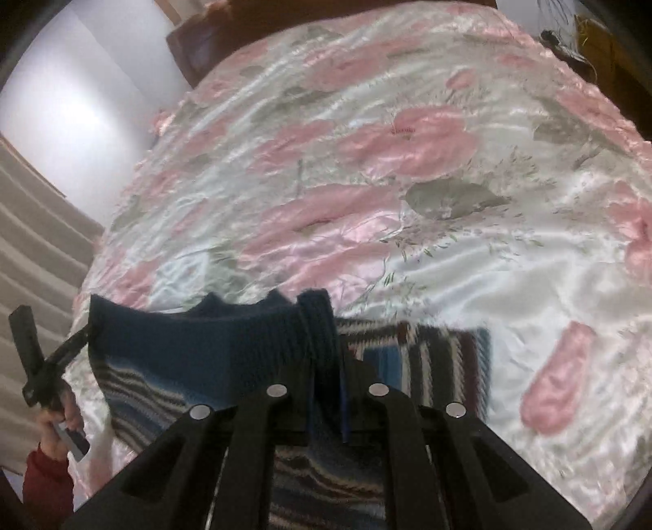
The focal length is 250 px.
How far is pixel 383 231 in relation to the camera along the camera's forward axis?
26.6 cm

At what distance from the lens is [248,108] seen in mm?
584

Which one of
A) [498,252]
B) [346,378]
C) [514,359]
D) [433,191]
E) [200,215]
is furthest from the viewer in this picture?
[200,215]

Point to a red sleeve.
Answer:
(47, 485)

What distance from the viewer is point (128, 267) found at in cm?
48.8

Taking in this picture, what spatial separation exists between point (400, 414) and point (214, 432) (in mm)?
55

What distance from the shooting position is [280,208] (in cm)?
35.8

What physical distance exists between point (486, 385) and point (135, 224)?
840 mm

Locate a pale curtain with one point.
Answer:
(36, 228)

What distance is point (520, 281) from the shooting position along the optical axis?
17.5cm

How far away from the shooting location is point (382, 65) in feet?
1.414

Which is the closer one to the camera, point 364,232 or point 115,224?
point 364,232

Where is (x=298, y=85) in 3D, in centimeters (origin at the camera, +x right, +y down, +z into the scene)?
(-7.3, -52.3, 53.2)

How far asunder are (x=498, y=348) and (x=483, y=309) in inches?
1.45

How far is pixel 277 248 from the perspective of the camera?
32.0cm

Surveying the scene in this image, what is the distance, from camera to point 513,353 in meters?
0.158

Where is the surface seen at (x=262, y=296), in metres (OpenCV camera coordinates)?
(-0.079, 0.024, 0.307)

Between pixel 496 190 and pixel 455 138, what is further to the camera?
pixel 455 138

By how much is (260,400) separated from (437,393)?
14.5 cm
